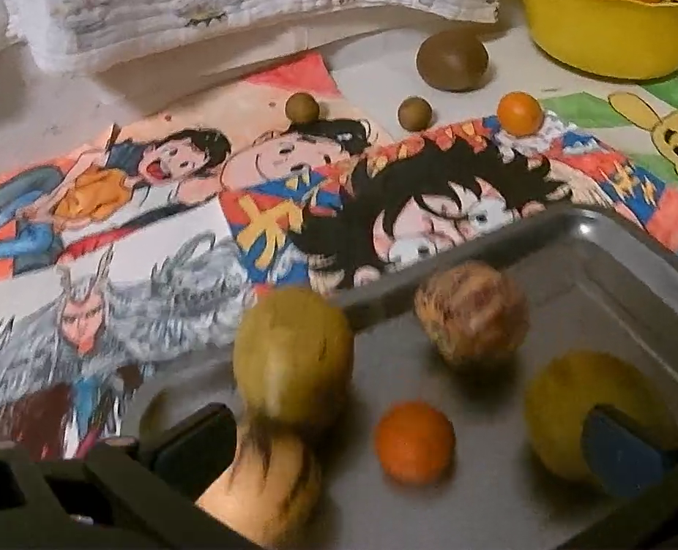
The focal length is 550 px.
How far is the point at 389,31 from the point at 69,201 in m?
0.333

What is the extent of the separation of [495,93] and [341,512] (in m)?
0.370

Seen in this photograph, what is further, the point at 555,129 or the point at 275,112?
the point at 275,112

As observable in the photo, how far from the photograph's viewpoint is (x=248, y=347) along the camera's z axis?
225 millimetres

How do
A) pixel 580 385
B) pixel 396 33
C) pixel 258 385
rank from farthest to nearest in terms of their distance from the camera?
pixel 396 33 > pixel 258 385 > pixel 580 385

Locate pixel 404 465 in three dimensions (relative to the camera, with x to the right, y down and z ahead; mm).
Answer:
(25, 76, 206)

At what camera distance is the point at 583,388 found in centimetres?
17.9

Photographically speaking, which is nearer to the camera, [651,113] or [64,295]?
[64,295]

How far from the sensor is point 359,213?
34.5cm

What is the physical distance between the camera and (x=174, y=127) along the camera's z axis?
451 millimetres

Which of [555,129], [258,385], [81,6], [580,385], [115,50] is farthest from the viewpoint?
[555,129]

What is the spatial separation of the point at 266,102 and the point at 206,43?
77 mm

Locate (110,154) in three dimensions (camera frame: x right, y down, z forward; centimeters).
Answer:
(-20.2, -10.4, 43.8)

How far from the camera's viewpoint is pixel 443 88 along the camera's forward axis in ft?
1.453

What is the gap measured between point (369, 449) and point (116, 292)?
190 mm

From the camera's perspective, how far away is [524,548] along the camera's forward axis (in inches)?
7.38

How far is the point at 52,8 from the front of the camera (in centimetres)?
29.8

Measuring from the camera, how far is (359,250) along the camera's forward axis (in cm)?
32.3

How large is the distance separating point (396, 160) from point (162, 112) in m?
0.229

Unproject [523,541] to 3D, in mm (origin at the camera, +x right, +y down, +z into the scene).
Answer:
(71, 108, 189)

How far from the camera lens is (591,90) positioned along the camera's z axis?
0.431 meters

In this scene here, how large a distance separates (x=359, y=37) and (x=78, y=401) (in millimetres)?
404

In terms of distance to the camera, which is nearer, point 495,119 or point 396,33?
point 495,119
